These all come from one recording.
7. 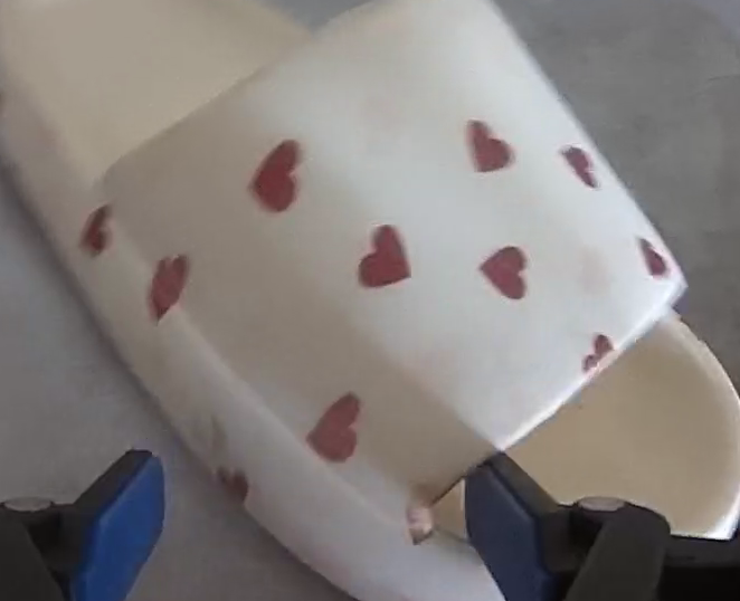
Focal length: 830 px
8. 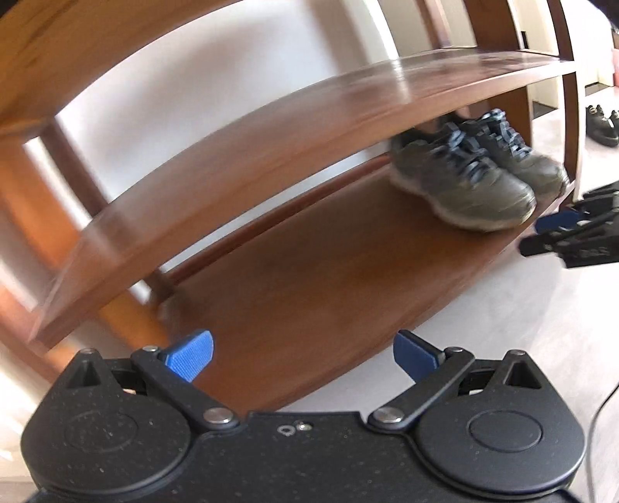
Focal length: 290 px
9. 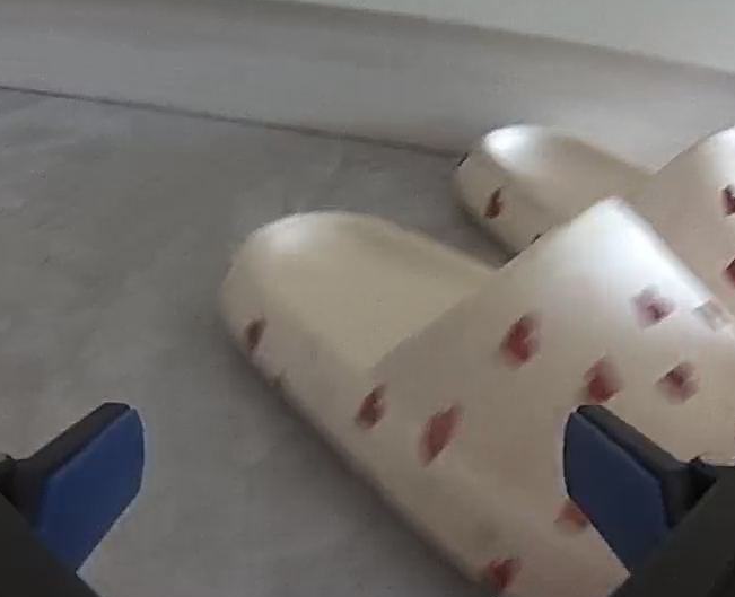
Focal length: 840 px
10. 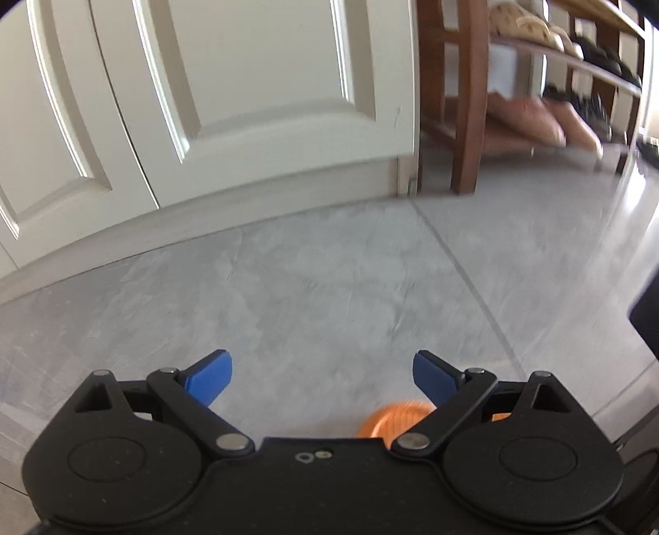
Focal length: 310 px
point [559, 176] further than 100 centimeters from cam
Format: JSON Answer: {"answer": false}
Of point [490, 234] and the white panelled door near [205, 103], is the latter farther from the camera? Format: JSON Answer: {"answer": false}
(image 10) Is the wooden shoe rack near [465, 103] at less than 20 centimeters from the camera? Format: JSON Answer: {"answer": false}
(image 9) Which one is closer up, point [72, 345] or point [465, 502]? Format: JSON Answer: {"answer": "point [465, 502]"}
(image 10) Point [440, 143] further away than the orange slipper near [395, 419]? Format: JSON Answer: {"answer": true}
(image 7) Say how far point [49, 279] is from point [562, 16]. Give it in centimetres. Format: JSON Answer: {"answer_cm": 26.0}
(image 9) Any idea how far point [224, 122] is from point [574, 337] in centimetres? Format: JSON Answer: {"answer_cm": 30.3}
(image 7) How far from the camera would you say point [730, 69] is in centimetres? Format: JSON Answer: {"answer_cm": 37.5}
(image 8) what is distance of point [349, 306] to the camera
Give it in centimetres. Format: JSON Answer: {"answer_cm": 28.3}
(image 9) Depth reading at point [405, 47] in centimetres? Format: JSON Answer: {"answer_cm": 42.7}
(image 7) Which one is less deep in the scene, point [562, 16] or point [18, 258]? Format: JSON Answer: {"answer": "point [18, 258]"}
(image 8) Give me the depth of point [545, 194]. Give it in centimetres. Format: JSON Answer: {"answer_cm": 26.2}
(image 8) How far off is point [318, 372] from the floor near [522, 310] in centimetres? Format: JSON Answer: {"answer_cm": 27.3}
